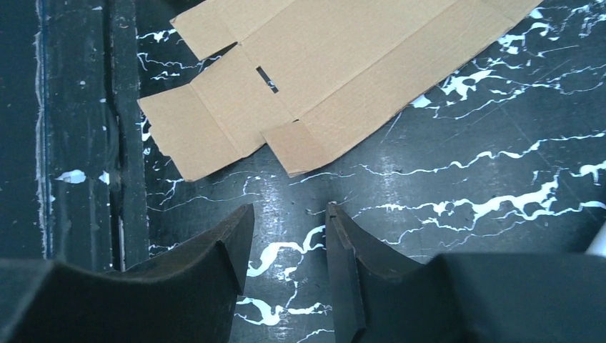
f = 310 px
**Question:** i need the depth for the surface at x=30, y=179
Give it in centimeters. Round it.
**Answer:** The surface at x=30, y=179 lies at roughly 29 centimeters from the camera.

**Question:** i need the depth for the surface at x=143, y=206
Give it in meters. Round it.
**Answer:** Along the camera's viewing axis, the surface at x=143, y=206 is 0.27 meters out.

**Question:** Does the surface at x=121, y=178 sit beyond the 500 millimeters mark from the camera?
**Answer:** no

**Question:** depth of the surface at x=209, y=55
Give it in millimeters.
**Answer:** Relative to the camera, the surface at x=209, y=55 sits at a depth of 265 millimeters.

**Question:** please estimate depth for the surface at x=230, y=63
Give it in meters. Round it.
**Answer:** The camera sees the surface at x=230, y=63 at a depth of 0.27 meters.

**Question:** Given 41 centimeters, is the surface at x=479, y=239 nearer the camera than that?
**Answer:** yes

